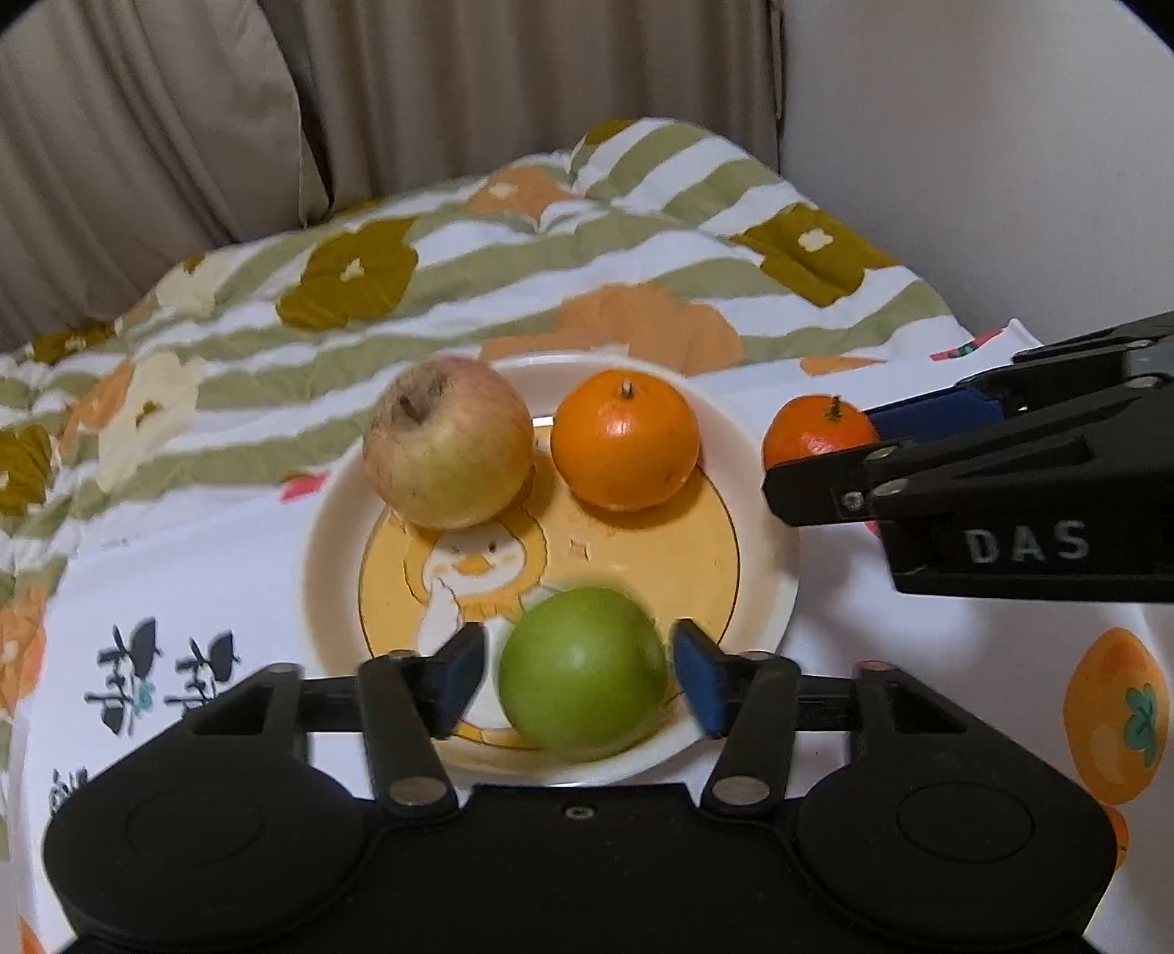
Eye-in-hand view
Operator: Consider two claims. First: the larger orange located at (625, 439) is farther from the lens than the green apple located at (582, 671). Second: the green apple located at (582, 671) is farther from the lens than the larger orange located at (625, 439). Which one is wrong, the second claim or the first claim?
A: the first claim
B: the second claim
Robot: B: the second claim
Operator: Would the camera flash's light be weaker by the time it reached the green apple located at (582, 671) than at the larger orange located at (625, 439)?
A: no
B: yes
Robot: A: no
